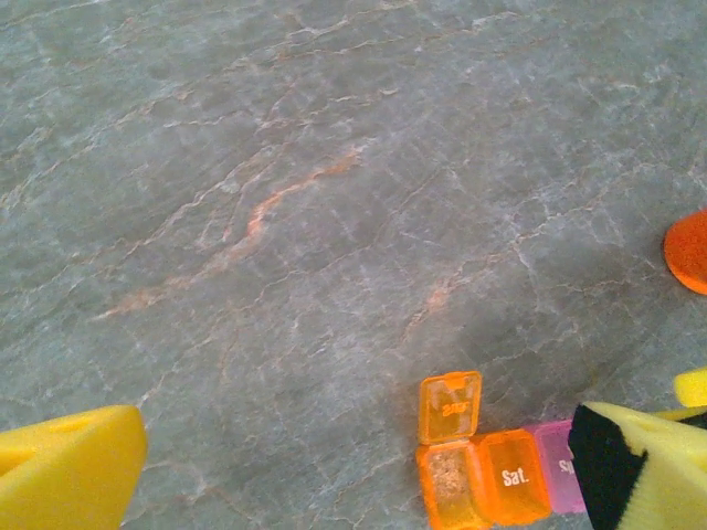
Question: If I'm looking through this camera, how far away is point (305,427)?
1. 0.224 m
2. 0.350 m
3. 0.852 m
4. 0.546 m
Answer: 1

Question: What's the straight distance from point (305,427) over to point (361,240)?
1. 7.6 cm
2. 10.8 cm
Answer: 2

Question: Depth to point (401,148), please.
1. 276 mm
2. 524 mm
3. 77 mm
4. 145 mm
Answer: 1

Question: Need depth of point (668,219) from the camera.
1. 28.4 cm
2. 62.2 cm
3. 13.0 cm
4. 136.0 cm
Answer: 1

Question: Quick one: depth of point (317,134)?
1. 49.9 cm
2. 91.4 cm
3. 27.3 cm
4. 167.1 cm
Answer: 3

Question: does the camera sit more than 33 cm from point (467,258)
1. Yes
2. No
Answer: 2

